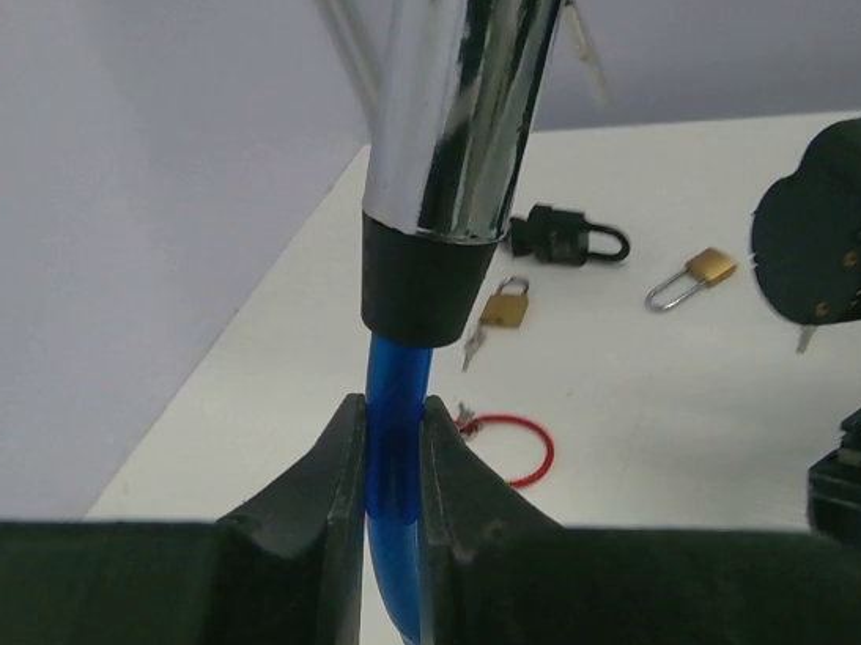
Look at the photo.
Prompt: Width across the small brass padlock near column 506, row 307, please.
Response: 0.034 meters.

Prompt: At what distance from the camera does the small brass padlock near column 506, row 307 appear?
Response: 0.547 meters.

